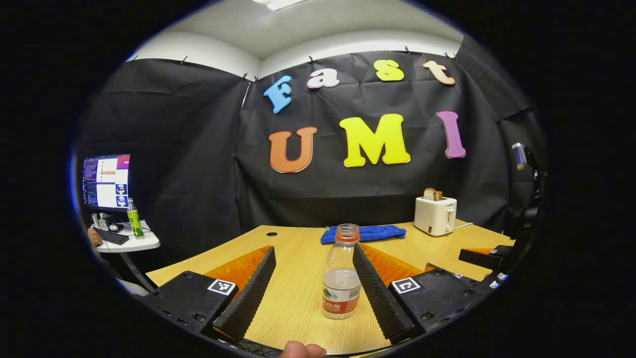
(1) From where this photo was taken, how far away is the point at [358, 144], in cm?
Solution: 75.0 centimetres
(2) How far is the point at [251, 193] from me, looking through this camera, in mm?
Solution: 898 millimetres
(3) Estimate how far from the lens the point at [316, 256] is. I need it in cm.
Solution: 45.1 centimetres
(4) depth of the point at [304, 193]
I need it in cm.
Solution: 79.6 centimetres
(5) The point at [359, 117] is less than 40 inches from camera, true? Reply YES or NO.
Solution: YES
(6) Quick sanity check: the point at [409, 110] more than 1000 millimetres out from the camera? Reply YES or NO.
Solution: NO
